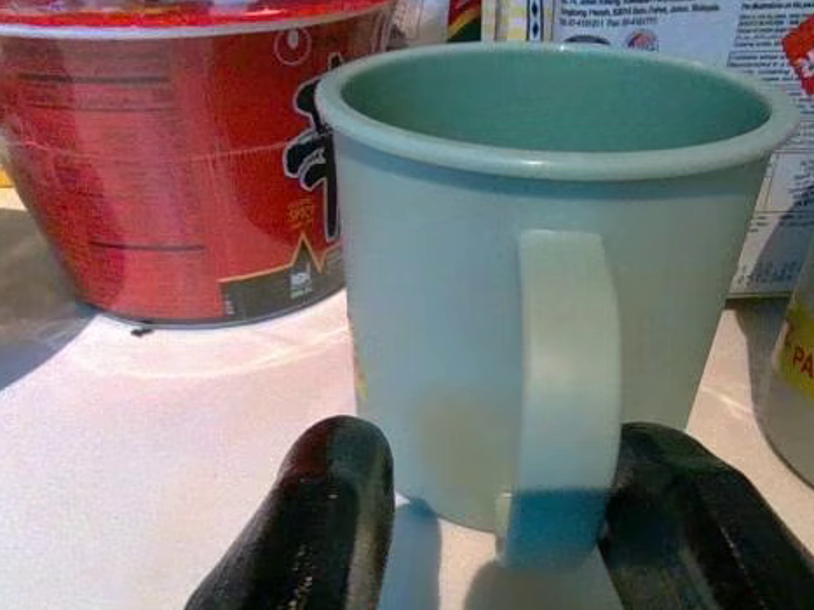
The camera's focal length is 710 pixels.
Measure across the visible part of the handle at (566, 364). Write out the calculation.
Physical size ≈ 4.5 cm
Edges: (549, 559), (579, 233)
Size in pixels = √((579 − 549)² + (559 − 233)²) = 327 px
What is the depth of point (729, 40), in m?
0.160
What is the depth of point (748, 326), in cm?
20.1
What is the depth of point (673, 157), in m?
0.099
